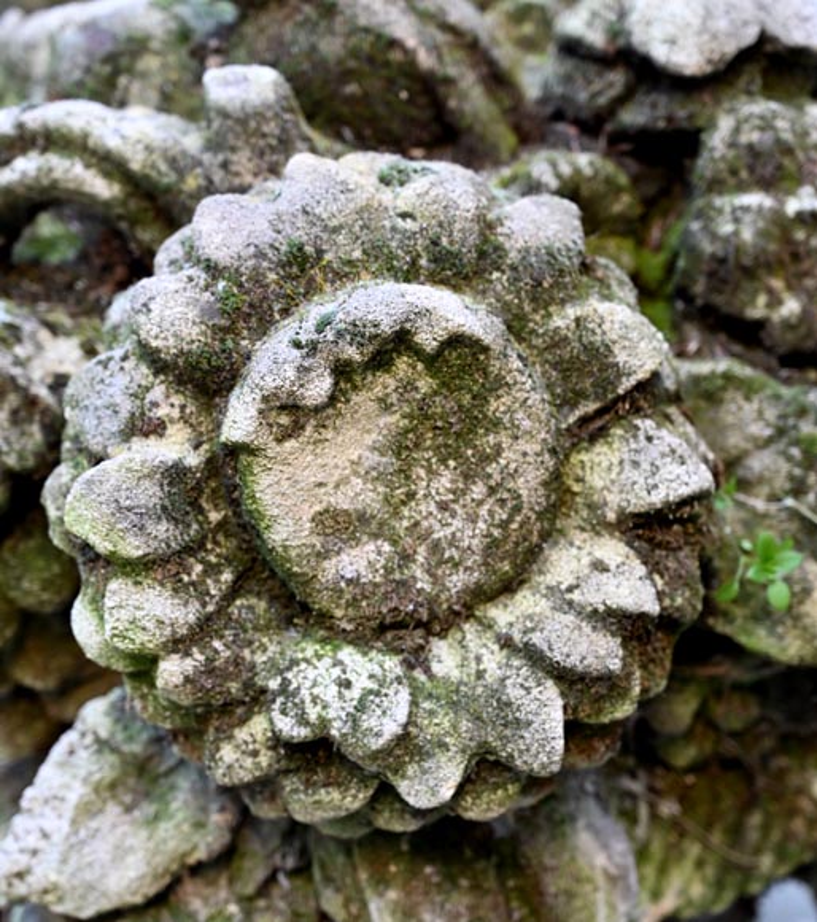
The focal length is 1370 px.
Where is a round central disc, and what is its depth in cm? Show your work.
Position in the image: (398, 474)
Edge pixels: (242, 474), (553, 474)
Apparent size = 553 - 242 = 311 px
Real size ≈ 13.8 cm
Depth = focal length · real size / apparent size = 1370 · 13.8 / 311 = 60.8 cm
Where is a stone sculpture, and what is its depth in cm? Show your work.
Position in the image: (380, 493)
Edge pixels: (323, 159), (433, 813)
Apparent size = √((433 - 323)² + (813 - 159)²) = 663 px
Real size ≈ 29.5 cm
Depth = focal length · real size / apparent size = 1370 · 29.5 / 663 = 61.0 cm
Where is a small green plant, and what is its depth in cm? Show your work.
Position in the image: (763, 568)
Edge pixels: (730, 601), (790, 539)
Apparent size = √((790 - 730)² + (601 - 539)²) = 86 px
Real size ≈ 4.3 cm
Depth = focal length · real size / apparent size = 1370 · 4.3 / 86 = 68.5 cm
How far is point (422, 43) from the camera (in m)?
0.784
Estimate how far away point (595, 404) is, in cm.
63.6
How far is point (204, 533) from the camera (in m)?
0.606
